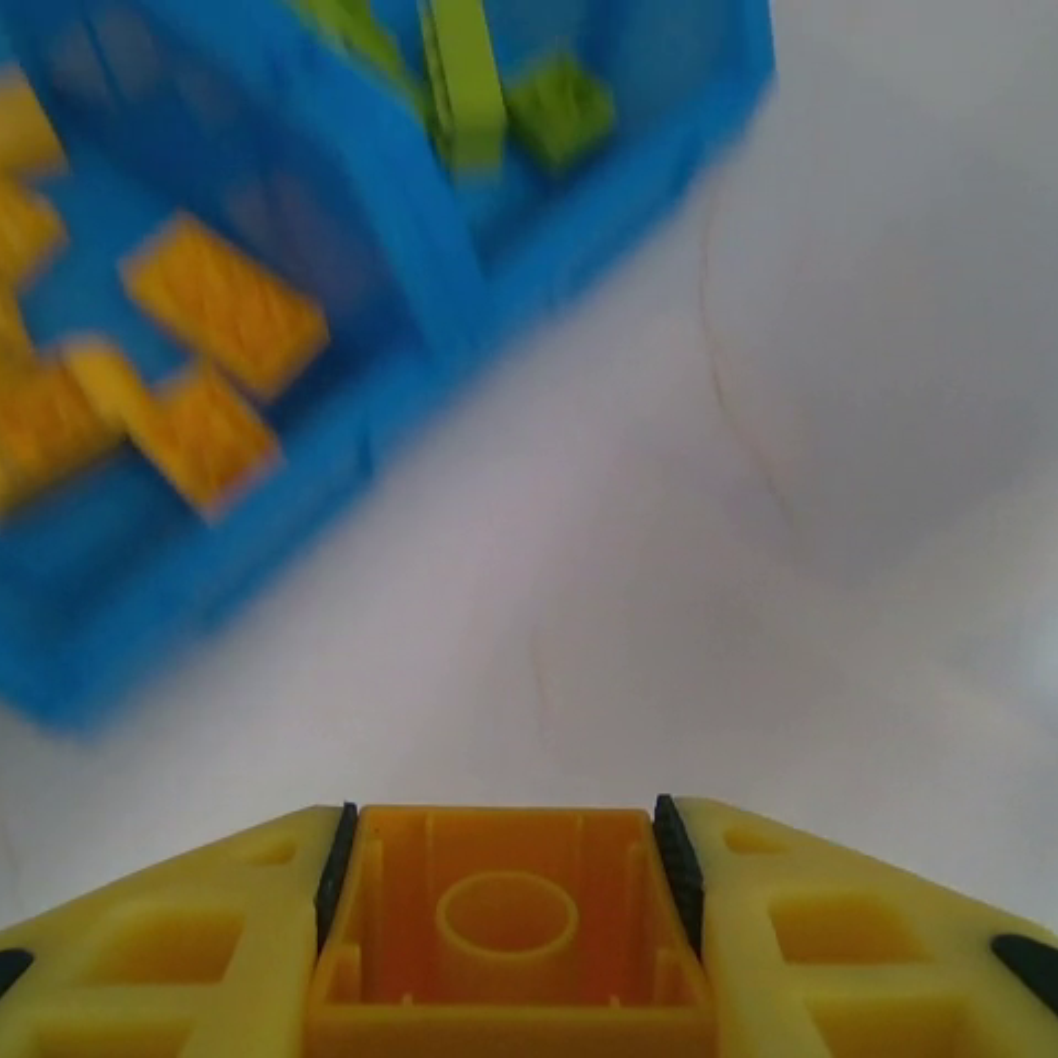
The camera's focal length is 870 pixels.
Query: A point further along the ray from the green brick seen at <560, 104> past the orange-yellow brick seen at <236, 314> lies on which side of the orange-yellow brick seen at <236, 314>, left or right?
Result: left
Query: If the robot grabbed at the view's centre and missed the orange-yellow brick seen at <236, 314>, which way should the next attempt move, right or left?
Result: left
